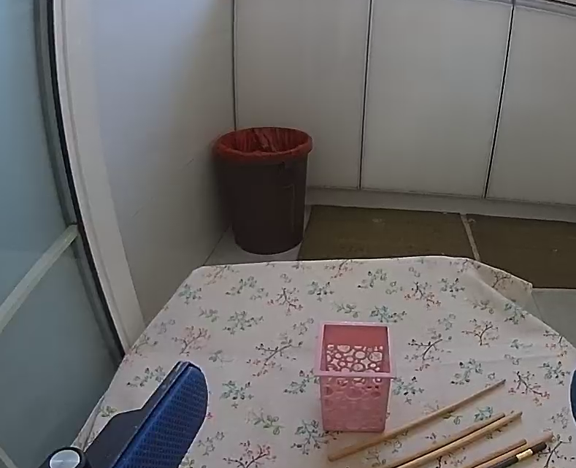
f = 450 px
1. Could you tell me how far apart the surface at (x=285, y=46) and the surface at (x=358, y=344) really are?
1.002 meters
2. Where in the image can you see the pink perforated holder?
(x=355, y=375)
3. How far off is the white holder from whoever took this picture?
No white holder in view
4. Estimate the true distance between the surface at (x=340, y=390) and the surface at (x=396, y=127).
1.011 meters
